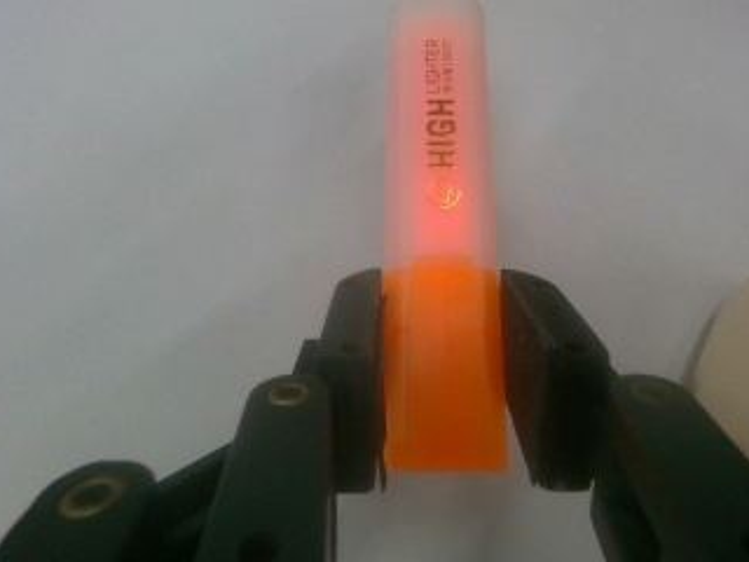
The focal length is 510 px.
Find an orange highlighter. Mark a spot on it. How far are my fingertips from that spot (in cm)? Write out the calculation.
Where the fingertips would meet: pixel (436, 315), depth ≈ 11.4 cm
Orange highlighter: pixel (443, 354), depth ≈ 8.4 cm
Forward = object depth - fingertip depth = 8.4 - 11.4 = -3.0 cm
Right of the fingertips ≈ -0.1 cm
Down from the fingertips ≈ 0.5 cm
Distance = sqrt(forward^2 + right^2 + down^2) = sqrt((-3.0)^2 + (-0.1)^2 + 0.5^2) = 3.0 cm
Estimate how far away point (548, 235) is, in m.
0.157
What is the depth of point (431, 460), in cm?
7.8
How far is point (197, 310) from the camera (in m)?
0.142
